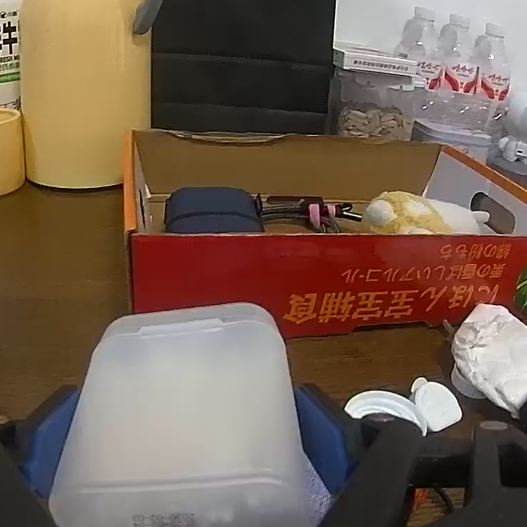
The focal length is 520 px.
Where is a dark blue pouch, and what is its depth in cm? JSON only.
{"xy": [211, 211], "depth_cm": 36.4}
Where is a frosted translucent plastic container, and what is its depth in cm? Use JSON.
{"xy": [186, 421], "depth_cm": 10.9}
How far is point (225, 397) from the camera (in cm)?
11.5
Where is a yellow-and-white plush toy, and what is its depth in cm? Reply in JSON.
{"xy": [422, 218], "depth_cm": 34.4}
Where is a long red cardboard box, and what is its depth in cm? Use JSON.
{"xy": [353, 283], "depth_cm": 28.5}
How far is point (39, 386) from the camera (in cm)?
26.2
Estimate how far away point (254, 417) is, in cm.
10.9
